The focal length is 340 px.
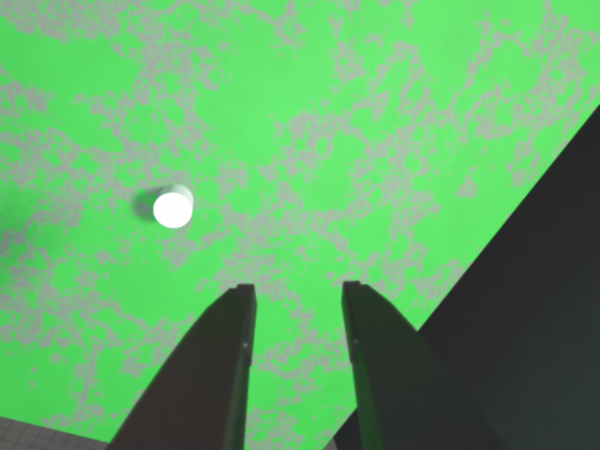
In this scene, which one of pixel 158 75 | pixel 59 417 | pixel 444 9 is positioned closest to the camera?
pixel 158 75

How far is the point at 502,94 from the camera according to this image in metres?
0.382

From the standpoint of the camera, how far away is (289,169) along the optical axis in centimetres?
34.8

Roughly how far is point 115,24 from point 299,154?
7.37 inches

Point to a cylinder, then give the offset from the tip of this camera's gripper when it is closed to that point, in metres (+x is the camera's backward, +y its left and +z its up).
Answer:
(173, 205), offset (-0.190, 0.109, 0.038)

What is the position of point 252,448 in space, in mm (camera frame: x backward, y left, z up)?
(-459, 64, -303)

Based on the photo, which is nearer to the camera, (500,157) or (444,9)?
(444,9)

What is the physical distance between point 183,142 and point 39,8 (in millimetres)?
138

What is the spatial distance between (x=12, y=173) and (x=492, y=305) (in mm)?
651

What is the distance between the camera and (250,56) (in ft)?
1.002

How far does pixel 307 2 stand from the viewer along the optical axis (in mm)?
303

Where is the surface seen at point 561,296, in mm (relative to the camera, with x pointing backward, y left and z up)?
(-488, -375, -103)

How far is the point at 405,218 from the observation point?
0.403 meters

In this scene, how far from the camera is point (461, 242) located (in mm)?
436

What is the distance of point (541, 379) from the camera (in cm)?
45.7

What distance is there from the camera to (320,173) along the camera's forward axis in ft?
1.174

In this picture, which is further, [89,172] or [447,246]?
[447,246]

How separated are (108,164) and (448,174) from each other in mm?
359
